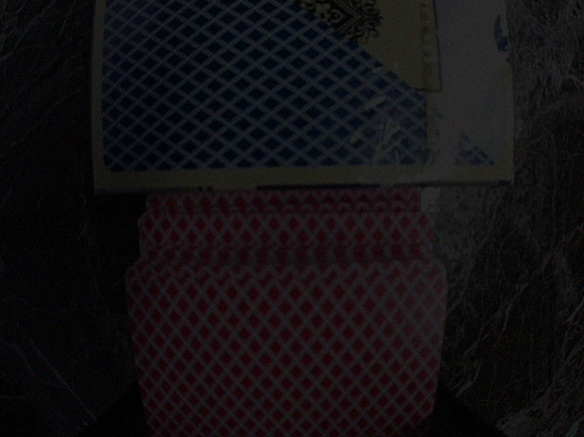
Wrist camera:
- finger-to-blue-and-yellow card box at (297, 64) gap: 3 inches.
